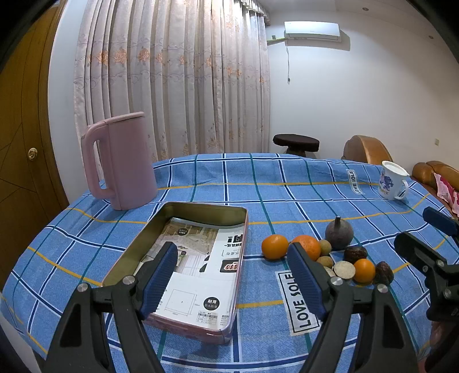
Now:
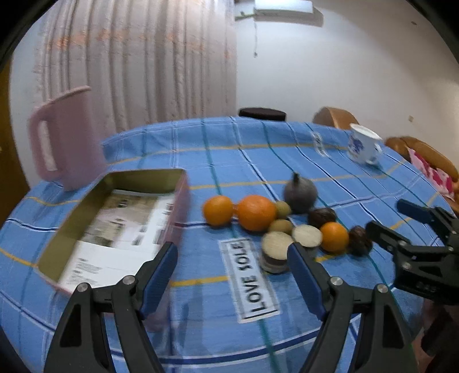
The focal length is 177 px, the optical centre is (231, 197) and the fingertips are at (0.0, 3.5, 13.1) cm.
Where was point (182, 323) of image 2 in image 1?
[246, 336]
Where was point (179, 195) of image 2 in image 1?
[244, 232]
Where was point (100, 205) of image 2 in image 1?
[160, 231]
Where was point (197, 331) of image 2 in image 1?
[258, 343]
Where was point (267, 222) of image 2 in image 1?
[314, 258]
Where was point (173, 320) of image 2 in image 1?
[239, 334]
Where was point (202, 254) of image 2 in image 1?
[262, 282]
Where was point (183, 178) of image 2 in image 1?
[245, 216]
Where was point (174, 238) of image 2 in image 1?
[241, 269]
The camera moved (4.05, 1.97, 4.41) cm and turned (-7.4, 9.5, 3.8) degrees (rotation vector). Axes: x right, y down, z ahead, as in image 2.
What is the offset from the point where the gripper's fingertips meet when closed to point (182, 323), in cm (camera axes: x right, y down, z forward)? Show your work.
In image 1: (246, 336)
Lens distortion: too large to triangulate
Depth ≈ 11.7 cm
Right of the camera ≈ -4.1 cm
Down from the camera ≈ 10.6 cm
Offset = (right, down, depth) - fingertips = (-4.1, 10.6, 11.7) - (0.0, 3.5, 13.1) = (-4.1, 7.1, -1.4) cm
If I closed now, would that point be between the fingertips? no
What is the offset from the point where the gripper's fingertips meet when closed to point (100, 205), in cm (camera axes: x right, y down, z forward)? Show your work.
In image 1: (160, 231)
Lens distortion: too large to triangulate
Depth ≈ 22.2 cm
Right of the camera ≈ -20.6 cm
Down from the camera ≈ 1.3 cm
Offset = (right, down, depth) - fingertips = (-20.6, 1.3, 22.2) - (0.0, 3.5, 13.1) = (-20.6, -2.2, 9.1) cm
If I closed now, would that point be between the fingertips? no
